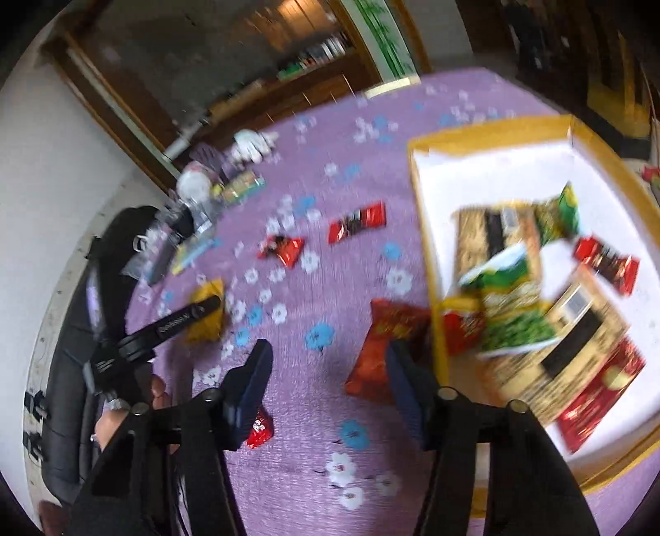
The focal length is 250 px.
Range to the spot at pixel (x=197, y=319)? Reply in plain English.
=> Relative to the camera, the spot at pixel (x=197, y=319) sits at a depth of 0.213 metres.
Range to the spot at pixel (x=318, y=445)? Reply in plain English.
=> Relative to the camera, the spot at pixel (x=318, y=445) sits at a depth of 0.159 metres.
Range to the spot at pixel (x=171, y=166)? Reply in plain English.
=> Relative to the camera, the spot at pixel (x=171, y=166) sits at a depth of 1.399 metres.
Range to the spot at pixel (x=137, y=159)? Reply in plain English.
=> Relative to the camera, the spot at pixel (x=137, y=159) sits at a depth of 1.182 metres.
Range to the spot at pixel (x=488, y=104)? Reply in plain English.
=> Relative to the camera, the spot at pixel (x=488, y=104) sits at a depth of 0.287 metres.
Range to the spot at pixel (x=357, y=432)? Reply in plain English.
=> Relative to the camera, the spot at pixel (x=357, y=432) sits at a depth of 0.154 metres.
